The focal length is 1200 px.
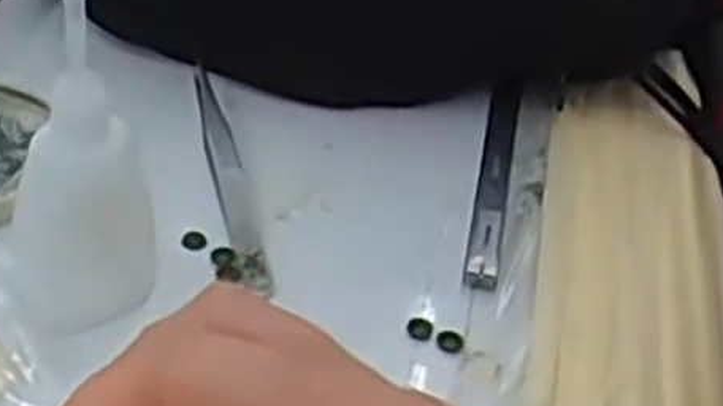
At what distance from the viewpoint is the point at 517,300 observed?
1.298 feet

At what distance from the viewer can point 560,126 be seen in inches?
18.32

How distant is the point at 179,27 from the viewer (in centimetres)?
47.0

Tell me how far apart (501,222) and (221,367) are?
0.740 feet

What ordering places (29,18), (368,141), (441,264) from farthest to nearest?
1. (29,18)
2. (368,141)
3. (441,264)

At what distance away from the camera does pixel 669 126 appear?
1.533 feet

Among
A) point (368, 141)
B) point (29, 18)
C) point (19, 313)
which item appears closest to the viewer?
point (19, 313)

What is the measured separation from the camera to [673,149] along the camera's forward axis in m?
0.463

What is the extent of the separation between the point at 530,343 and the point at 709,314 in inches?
2.58

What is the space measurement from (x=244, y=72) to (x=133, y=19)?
0.051 metres

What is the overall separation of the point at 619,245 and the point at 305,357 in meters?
0.228

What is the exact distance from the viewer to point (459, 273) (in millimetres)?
399

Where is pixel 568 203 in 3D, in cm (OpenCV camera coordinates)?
(7.3, 0.0, 43.5)

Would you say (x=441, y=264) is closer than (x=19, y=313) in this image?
No

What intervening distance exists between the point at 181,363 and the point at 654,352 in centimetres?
21.1

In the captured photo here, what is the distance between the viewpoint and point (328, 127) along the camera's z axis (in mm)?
463

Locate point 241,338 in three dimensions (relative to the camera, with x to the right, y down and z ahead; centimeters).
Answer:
(-2.1, 2.4, 21.2)

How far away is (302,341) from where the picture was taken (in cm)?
21.9

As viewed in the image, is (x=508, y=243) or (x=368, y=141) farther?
(x=368, y=141)

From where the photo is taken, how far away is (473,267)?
0.397 meters

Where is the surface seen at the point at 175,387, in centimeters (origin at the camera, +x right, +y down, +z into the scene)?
(-3.1, 3.1, 20.0)

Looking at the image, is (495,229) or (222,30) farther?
(222,30)

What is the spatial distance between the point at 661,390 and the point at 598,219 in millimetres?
83
